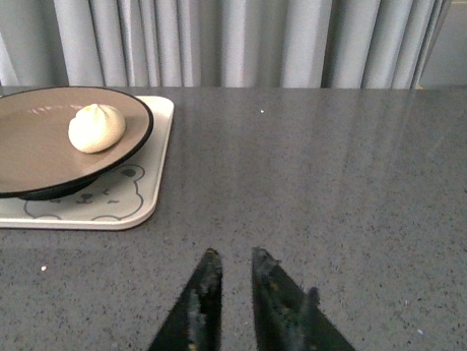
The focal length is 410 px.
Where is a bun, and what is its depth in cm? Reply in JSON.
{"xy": [97, 128], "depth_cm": 40.7}
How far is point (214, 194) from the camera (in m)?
0.405
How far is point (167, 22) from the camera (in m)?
0.584
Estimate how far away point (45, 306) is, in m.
0.292
